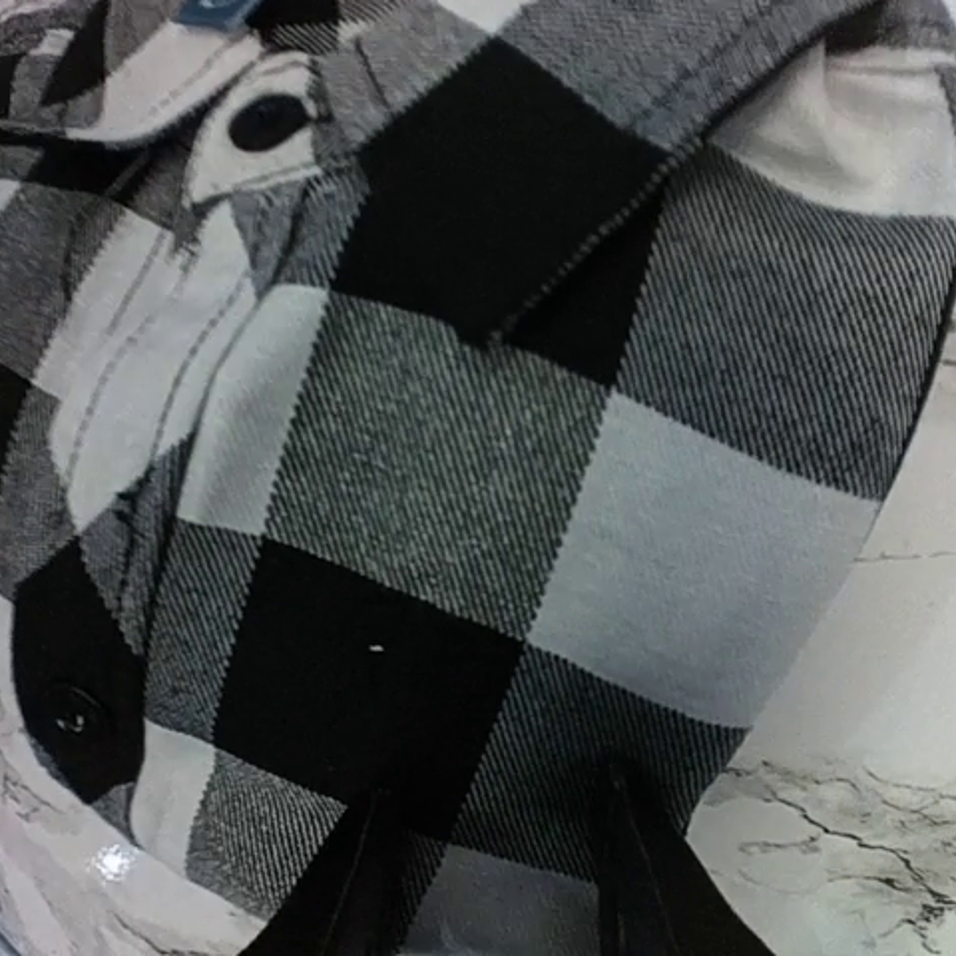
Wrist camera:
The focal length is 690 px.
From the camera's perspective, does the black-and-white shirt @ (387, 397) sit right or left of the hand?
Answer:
left
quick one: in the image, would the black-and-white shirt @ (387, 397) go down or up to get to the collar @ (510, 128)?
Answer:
up
